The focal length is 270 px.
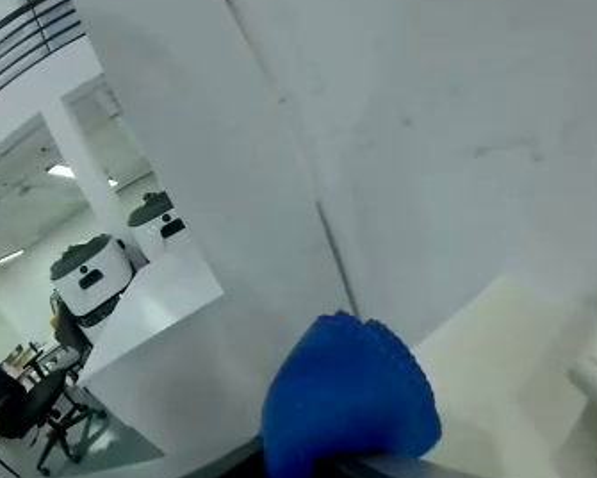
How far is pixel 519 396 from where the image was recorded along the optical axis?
12.6cm

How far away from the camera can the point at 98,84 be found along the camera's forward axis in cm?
227.6

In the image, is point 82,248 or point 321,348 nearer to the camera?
point 321,348

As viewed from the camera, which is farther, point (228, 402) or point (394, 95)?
point (228, 402)

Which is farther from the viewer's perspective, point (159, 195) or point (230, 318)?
point (159, 195)

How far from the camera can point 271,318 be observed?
0.540 meters

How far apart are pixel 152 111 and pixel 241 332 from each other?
44.0cm

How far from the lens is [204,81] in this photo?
0.445 metres

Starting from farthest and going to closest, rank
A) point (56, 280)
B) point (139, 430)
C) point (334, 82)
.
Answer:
1. point (56, 280)
2. point (139, 430)
3. point (334, 82)

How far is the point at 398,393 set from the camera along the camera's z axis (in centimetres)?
8.9

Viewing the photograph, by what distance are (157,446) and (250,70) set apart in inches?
32.09

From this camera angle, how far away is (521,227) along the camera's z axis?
209 millimetres

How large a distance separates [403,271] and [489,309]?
8.03 inches

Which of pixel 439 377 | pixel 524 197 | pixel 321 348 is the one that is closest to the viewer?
pixel 321 348

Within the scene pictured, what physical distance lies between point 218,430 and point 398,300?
0.506m

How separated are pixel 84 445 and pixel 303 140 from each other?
221.4 cm

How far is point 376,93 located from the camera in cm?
30.3

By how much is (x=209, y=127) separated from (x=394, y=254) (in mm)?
372

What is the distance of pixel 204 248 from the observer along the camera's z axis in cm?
47.4

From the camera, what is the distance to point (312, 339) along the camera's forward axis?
103mm

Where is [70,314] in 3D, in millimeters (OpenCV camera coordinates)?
(-1594, 440, 1468)

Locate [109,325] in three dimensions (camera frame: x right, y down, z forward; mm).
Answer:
(-531, 217, 626)

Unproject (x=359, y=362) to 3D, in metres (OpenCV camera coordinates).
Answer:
(0.024, 0.046, 0.094)
